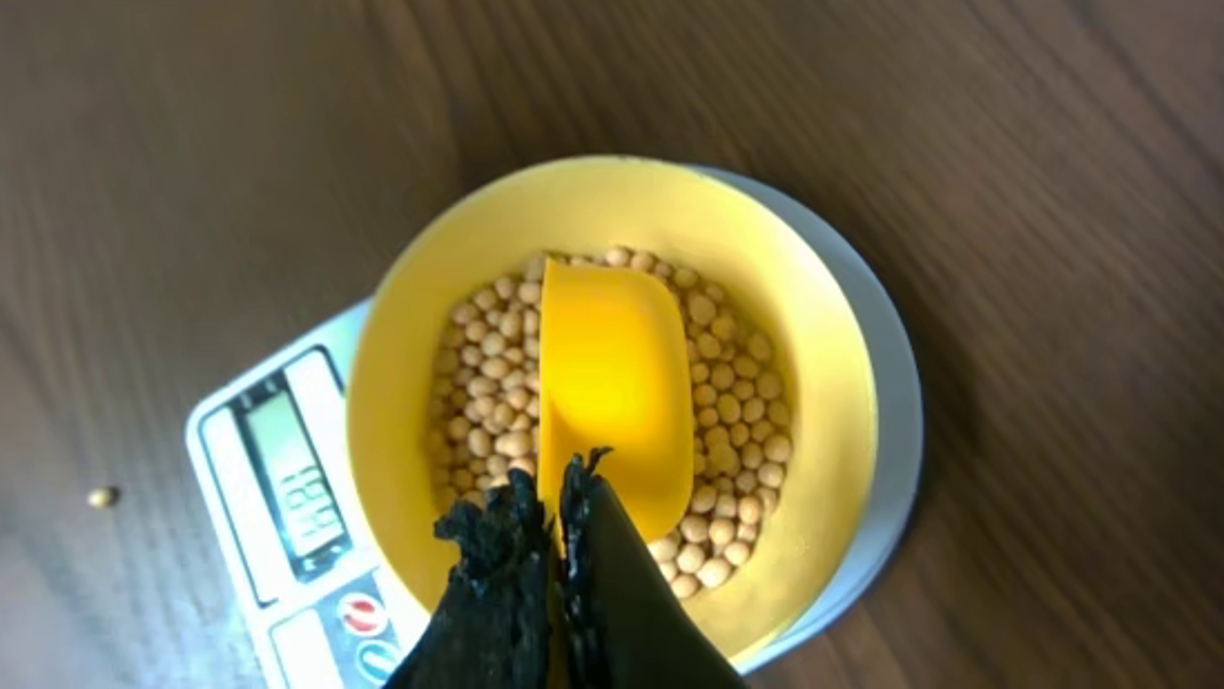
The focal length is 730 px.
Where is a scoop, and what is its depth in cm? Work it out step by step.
Position in the image: (614, 335)
Endpoints: (541, 400), (691, 402)
Size in pixels = sqrt((691 - 541)**2 + (402 - 400)**2) = 150 px
Actual size ~ 3.0 cm
Depth = focal length * actual size / size in pixels = 730 * 3.0 / 150 = 14.6 cm
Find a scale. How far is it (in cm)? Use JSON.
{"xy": [337, 620], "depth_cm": 21.9}
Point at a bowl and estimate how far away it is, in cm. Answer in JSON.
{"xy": [578, 206], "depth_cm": 19.1}
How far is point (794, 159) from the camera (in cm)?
25.9
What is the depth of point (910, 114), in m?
0.257
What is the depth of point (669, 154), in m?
0.268
